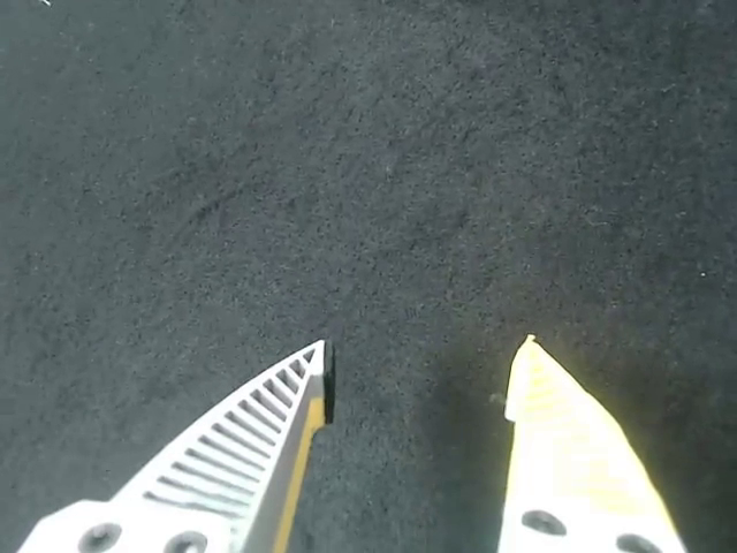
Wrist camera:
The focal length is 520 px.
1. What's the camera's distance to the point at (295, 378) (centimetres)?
11.4 cm
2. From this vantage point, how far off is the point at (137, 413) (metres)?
0.176 m
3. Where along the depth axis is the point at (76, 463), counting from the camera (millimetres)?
177 mm
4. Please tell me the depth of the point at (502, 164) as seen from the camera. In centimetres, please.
16.8 cm
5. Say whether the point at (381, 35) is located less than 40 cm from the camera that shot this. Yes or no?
yes
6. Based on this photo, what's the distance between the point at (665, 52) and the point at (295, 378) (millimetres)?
153 mm
